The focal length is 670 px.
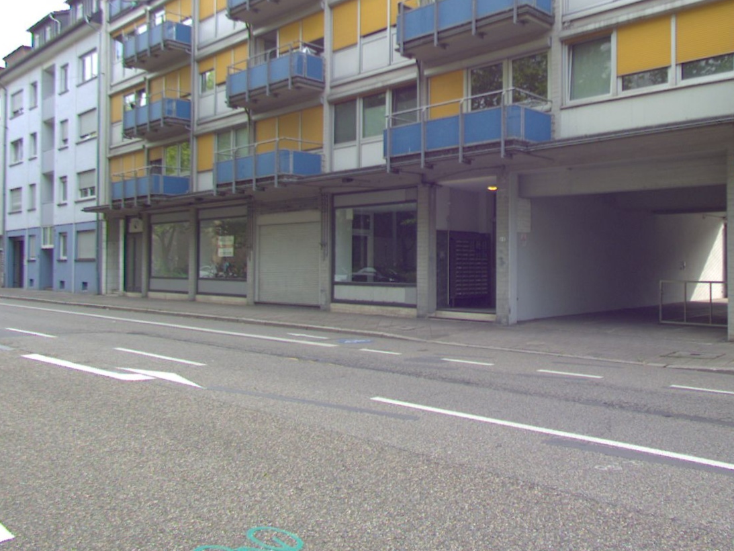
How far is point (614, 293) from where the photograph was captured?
1806 centimetres

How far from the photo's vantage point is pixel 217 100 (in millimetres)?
24771

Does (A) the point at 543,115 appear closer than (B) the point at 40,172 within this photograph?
Yes

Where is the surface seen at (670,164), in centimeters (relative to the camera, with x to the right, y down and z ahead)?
(594, -211, 1240)

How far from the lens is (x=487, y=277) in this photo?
59.1ft

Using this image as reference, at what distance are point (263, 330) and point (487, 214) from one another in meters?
6.62

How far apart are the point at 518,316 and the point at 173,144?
679 inches

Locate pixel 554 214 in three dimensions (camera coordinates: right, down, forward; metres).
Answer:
(4.64, -1.46, 16.11)

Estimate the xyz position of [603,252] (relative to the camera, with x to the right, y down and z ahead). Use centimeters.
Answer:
(649, -58, 1774)

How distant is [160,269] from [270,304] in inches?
353

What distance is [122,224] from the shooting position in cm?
3047

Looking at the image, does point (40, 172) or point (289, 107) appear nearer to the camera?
point (289, 107)

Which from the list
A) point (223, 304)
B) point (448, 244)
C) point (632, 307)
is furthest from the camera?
point (223, 304)

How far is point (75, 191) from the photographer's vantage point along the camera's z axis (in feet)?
114

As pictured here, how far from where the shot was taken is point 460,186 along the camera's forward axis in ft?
55.0

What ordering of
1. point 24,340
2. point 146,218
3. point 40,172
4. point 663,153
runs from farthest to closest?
point 40,172 > point 146,218 > point 24,340 > point 663,153

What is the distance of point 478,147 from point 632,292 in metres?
8.12

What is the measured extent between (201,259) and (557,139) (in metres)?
16.0

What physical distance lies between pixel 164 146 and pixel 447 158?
1657 centimetres

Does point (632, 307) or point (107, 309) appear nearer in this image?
point (632, 307)

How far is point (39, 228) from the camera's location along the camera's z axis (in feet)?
128

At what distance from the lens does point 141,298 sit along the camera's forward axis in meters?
29.1

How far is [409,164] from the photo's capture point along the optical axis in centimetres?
1512
